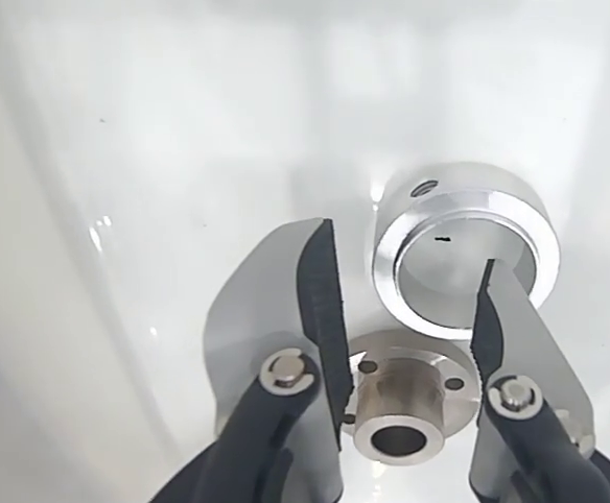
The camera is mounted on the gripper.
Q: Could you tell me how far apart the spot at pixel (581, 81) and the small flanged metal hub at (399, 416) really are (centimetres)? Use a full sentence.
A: The vector from the spot at pixel (581, 81) to the small flanged metal hub at (399, 416) has a length of 10.5cm.
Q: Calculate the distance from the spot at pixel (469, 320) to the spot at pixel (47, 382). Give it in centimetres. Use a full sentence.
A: The distance separating the spot at pixel (469, 320) and the spot at pixel (47, 382) is roughly 15.8cm.
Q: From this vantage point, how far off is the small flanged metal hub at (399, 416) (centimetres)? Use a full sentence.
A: From the look of it, the small flanged metal hub at (399, 416) is 14.8cm from the camera.
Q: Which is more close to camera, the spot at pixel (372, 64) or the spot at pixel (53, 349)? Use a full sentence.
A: Between the spot at pixel (372, 64) and the spot at pixel (53, 349), the one that comes first in depth is the spot at pixel (372, 64).
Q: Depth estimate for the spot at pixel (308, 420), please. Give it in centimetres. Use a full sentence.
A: The spot at pixel (308, 420) sits 8.5cm from the camera.
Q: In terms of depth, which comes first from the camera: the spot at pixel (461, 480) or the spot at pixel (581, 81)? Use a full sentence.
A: Out of the spot at pixel (461, 480) and the spot at pixel (581, 81), closest to the camera is the spot at pixel (581, 81).
